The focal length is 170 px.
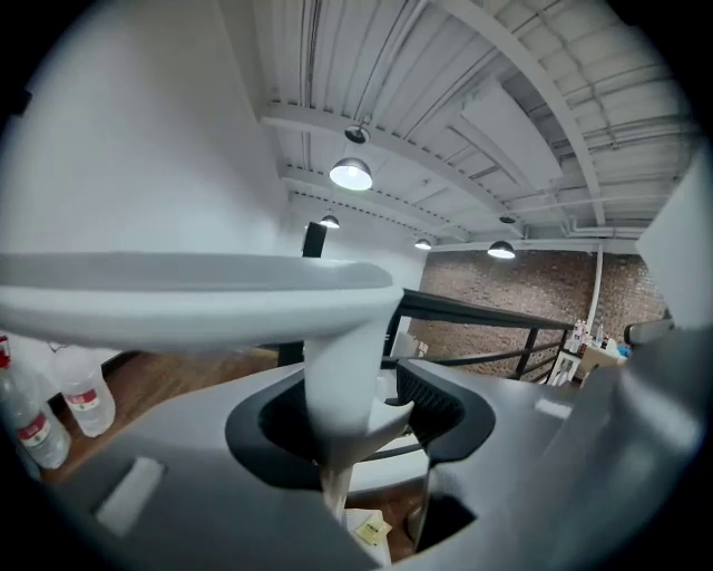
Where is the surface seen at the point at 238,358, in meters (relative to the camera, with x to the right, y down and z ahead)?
(-1.103, 0.738, 1.296)

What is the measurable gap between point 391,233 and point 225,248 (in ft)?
17.496

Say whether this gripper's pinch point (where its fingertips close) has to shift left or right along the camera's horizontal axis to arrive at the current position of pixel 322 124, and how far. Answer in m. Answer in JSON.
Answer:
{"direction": "left", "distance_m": 0.472}

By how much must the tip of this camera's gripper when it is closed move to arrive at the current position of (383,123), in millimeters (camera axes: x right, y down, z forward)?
(352, -2198, 1696)

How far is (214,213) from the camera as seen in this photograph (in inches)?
62.18

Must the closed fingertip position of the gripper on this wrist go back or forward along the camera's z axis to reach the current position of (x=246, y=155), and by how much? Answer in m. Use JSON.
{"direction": "forward", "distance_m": 1.646}

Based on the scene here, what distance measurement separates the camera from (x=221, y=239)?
1896 mm

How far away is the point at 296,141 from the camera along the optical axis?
8.116ft

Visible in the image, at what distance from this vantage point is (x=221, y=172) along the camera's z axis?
1.409 meters

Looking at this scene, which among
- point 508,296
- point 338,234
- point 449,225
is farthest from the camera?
point 338,234

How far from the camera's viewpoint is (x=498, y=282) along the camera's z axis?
12.077 feet

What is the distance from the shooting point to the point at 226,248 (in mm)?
2106

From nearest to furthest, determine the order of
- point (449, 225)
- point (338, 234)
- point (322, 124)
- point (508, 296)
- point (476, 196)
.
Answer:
point (322, 124) → point (476, 196) → point (508, 296) → point (449, 225) → point (338, 234)

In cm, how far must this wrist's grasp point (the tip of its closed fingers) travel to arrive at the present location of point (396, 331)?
737.2

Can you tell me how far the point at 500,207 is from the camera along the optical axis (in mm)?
2682

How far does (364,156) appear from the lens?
2.699m

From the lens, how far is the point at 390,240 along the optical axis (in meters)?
6.176

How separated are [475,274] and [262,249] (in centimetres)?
591.7

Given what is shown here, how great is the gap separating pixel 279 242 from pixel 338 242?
1965 mm

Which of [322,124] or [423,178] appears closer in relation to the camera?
[322,124]

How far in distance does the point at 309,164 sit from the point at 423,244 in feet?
12.936

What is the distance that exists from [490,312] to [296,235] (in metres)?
5.636

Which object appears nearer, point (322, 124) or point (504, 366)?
point (322, 124)

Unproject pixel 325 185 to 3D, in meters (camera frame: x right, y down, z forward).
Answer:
(-0.757, -2.246, 3.699)

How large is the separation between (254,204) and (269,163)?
0.826 meters

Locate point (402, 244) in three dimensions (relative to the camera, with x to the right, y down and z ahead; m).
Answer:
(1.747, -1.343, 6.325)

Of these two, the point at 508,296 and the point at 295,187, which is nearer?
the point at 508,296
